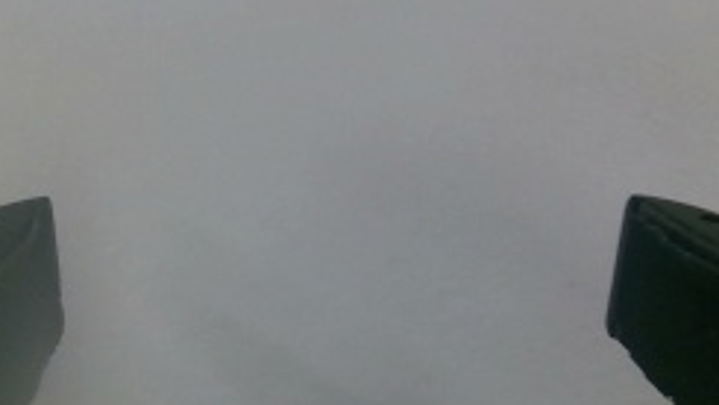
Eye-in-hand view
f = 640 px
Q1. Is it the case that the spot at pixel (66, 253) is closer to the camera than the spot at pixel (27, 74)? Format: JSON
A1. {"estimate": true}

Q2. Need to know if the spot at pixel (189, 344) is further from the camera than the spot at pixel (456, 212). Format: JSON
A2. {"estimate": false}

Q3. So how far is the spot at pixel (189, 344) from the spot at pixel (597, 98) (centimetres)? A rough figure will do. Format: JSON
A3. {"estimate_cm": 15}

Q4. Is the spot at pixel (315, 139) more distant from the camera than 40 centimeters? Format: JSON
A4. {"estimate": false}

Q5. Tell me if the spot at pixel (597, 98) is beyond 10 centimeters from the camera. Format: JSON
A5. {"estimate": true}

